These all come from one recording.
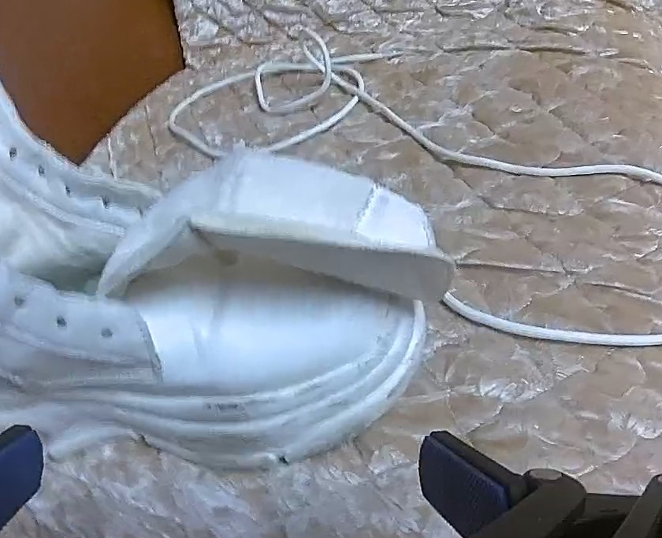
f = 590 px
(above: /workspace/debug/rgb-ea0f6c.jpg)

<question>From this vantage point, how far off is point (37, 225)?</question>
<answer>234 mm</answer>
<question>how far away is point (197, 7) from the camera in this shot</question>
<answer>583 mm</answer>
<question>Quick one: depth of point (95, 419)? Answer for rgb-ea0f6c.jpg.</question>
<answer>231 mm</answer>
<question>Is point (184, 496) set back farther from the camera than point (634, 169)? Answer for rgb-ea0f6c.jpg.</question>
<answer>nope</answer>
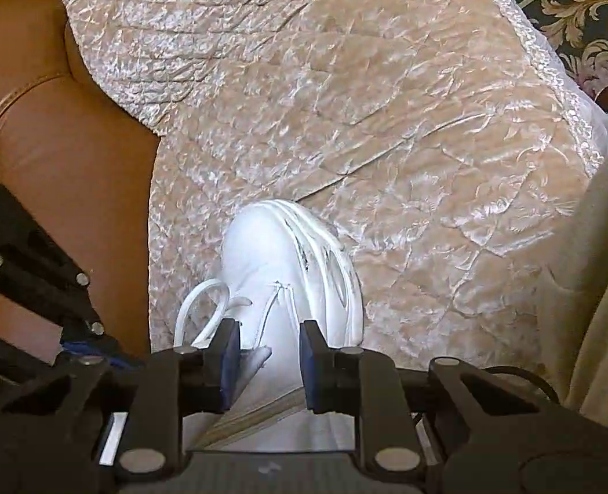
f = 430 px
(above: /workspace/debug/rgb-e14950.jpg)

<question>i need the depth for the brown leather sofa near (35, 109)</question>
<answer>601 mm</answer>
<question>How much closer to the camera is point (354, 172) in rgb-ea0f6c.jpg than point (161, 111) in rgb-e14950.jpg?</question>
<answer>265 mm</answer>
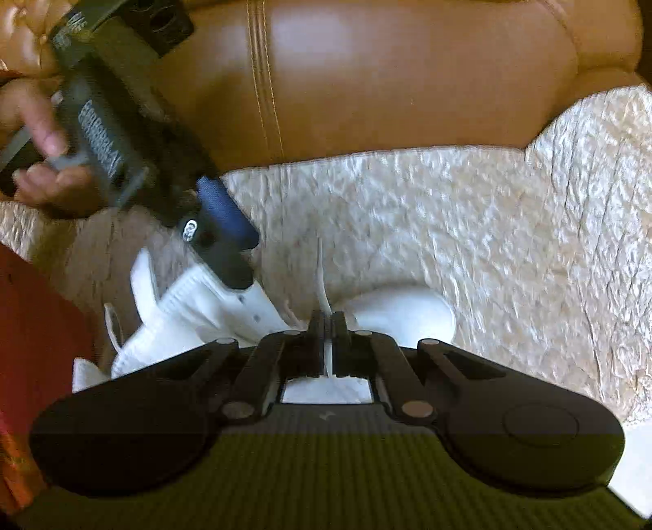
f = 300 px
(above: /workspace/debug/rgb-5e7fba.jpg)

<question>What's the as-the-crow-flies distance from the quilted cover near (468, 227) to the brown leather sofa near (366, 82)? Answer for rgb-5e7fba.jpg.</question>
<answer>253 mm</answer>
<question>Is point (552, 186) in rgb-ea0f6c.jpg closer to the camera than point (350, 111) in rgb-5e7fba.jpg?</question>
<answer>yep</answer>
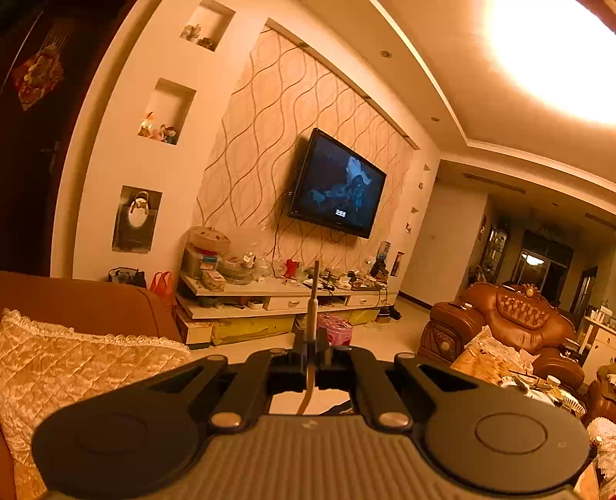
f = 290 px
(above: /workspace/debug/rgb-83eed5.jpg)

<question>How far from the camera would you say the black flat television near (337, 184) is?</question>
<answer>2213 mm</answer>
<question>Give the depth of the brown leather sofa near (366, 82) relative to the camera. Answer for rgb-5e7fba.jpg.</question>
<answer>373 mm</answer>
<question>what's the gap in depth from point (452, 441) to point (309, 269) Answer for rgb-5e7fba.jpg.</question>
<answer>343 mm</answer>
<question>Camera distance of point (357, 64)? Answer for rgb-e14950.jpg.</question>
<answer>360 mm</answer>
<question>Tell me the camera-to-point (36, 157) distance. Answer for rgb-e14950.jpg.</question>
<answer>583 mm</answer>
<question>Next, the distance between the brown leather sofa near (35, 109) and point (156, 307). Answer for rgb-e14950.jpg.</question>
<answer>406 mm</answer>
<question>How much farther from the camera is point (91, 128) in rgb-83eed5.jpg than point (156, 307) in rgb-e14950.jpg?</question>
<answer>480 mm</answer>
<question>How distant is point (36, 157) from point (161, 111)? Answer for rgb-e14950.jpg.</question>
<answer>218 mm</answer>
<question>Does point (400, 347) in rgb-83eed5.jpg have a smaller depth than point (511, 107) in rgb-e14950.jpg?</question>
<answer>nope</answer>
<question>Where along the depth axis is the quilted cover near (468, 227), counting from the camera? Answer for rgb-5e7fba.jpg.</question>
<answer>403 mm</answer>
